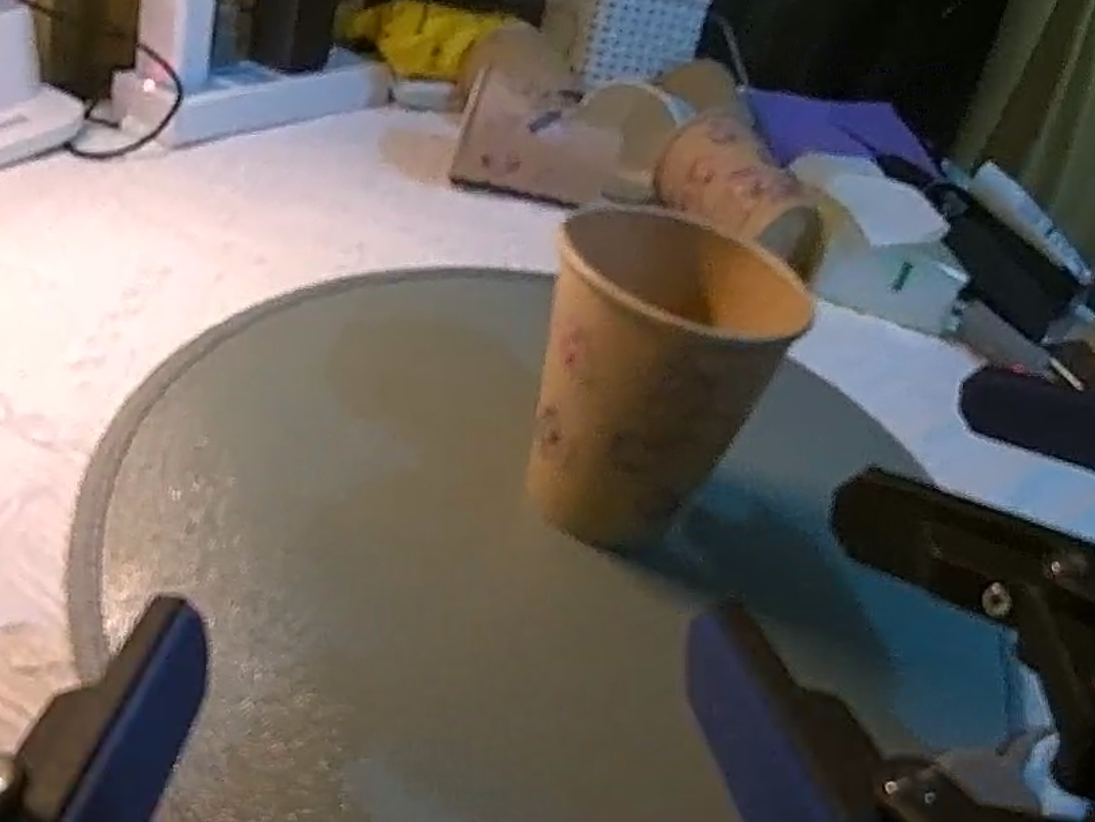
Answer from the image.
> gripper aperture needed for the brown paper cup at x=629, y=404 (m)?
0.058 meters
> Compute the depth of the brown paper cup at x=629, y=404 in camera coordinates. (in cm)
20.6 centimeters
